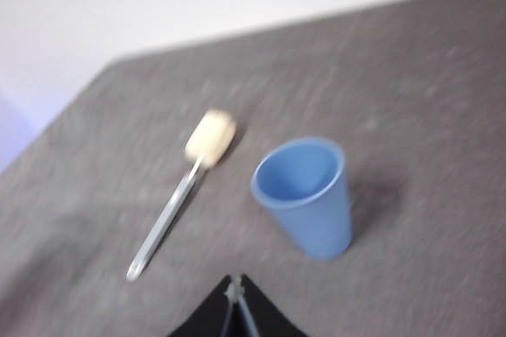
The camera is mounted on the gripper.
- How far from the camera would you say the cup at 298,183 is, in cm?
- Depth: 40.4 cm.
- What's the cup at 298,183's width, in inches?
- My estimate is 3.1 in.
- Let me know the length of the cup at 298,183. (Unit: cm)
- About 11.4 cm.
